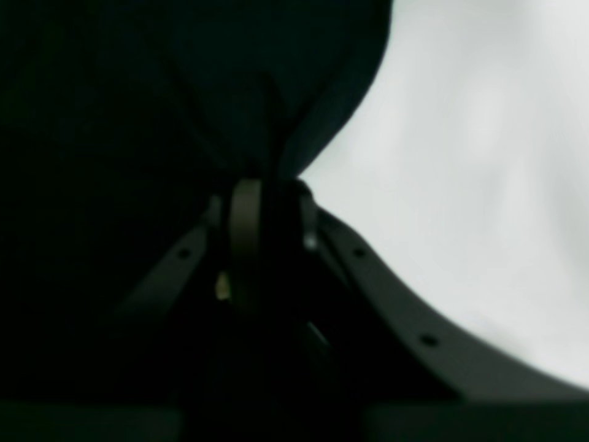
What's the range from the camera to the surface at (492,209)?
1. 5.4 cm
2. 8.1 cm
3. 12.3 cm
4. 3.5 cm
3. 12.3 cm
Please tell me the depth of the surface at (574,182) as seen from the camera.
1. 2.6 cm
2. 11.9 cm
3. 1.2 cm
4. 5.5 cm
2. 11.9 cm
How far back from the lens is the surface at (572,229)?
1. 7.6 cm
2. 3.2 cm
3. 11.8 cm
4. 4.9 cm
3. 11.8 cm
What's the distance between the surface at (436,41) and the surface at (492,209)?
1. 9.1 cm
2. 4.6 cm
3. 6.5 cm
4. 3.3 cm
3. 6.5 cm
